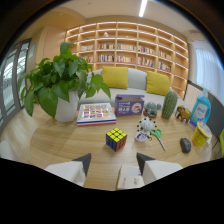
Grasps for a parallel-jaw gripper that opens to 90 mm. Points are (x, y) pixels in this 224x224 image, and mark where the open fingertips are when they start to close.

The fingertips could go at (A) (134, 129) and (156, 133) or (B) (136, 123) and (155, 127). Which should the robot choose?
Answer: B

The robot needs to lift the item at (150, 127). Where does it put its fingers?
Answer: [[135, 124], [156, 128]]

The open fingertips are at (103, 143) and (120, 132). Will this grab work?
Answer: Yes

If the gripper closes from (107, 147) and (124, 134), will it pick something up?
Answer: Yes

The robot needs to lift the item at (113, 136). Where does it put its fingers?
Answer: [[104, 137], [128, 140]]

